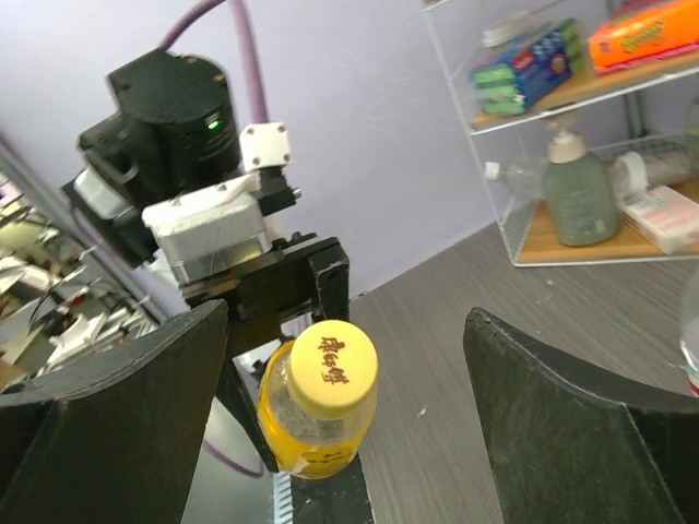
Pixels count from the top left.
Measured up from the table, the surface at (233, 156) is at 41.6cm.
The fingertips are 37.5cm off the table.
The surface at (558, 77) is 25.8cm above the table.
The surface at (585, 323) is 0.0cm above the table.
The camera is 46.0cm above the table.
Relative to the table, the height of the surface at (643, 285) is 0.0cm.
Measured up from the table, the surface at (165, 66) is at 47.3cm.
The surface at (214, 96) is 44.9cm above the table.
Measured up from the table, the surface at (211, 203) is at 41.8cm.
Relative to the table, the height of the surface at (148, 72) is 47.4cm.
